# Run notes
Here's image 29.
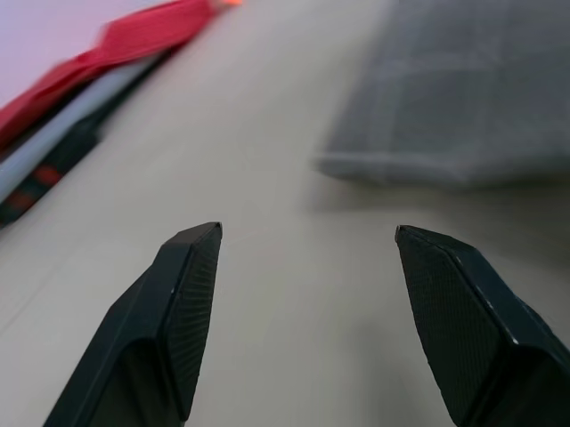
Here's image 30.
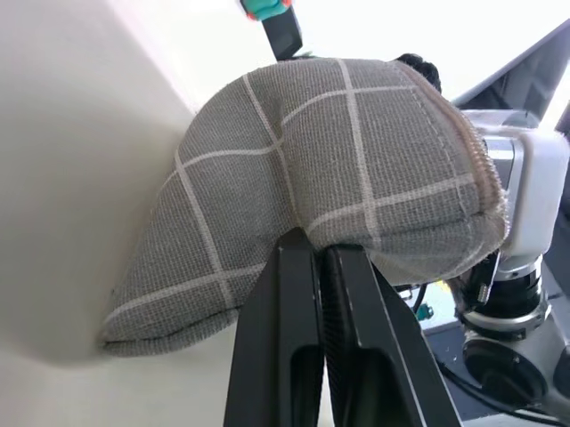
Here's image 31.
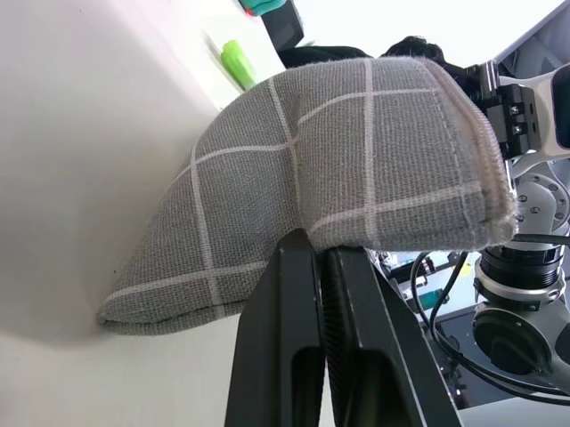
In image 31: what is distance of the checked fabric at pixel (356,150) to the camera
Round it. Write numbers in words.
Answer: Ten centimetres
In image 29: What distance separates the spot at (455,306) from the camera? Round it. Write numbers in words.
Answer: Seven centimetres
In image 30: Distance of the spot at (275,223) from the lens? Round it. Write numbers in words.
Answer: Ten centimetres
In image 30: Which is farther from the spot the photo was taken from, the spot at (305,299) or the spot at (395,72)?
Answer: The spot at (395,72)
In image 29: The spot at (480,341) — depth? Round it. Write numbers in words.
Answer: Six centimetres
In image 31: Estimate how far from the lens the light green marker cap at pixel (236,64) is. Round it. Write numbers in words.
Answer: Thirty-two centimetres
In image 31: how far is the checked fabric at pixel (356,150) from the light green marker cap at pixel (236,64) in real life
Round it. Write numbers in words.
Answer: Twenty-six centimetres
